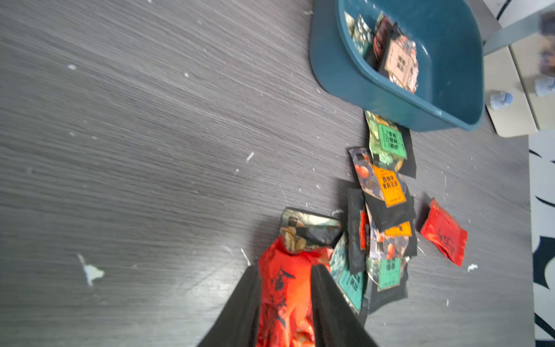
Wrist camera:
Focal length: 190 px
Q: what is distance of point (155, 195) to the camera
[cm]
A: 14.2 centimeters or so.
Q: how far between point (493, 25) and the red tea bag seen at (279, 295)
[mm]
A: Just about 746 millimeters.
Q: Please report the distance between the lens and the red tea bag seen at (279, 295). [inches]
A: It's about 5.3 inches away.
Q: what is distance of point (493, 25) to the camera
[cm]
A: 47.3 centimeters.
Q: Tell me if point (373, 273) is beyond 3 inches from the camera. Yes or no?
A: yes
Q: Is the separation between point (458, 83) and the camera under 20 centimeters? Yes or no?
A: no
